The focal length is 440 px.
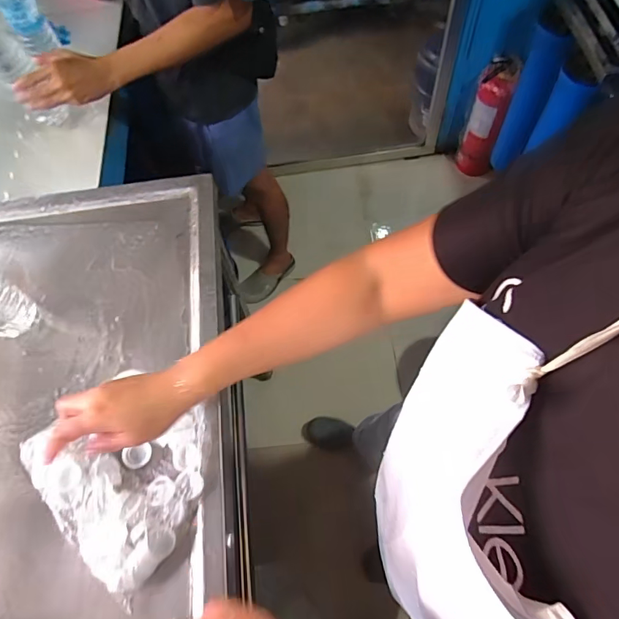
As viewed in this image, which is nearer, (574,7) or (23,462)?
(23,462)

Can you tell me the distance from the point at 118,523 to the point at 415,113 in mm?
1862

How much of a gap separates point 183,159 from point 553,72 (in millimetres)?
1066

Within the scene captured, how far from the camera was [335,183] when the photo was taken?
1.90 meters

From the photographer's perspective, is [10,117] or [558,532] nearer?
[558,532]

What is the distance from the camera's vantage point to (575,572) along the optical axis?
0.20 meters

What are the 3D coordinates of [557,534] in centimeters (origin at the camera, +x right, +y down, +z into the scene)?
(12.2, 11.0, 21.5)

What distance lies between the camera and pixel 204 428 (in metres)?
0.53

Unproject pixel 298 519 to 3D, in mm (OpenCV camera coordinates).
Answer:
(-37, 718, 1510)

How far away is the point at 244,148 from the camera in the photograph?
108.3 centimetres

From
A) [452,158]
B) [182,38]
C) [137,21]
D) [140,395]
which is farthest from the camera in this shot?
[452,158]

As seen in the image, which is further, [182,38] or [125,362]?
[182,38]

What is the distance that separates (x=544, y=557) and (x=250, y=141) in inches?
40.65

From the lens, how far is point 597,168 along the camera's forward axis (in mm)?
246

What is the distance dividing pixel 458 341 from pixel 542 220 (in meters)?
0.11

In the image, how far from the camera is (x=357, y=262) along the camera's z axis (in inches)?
16.90

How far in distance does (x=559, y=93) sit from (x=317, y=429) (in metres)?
1.14

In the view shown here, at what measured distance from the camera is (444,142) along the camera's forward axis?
1.86 meters

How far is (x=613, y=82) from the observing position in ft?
3.40

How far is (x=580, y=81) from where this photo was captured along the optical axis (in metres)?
1.10

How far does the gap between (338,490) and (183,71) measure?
4.456 feet

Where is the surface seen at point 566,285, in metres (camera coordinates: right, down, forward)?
(0.149, -0.014, 0.257)

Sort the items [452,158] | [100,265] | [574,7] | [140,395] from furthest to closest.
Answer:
[452,158] → [574,7] → [100,265] → [140,395]
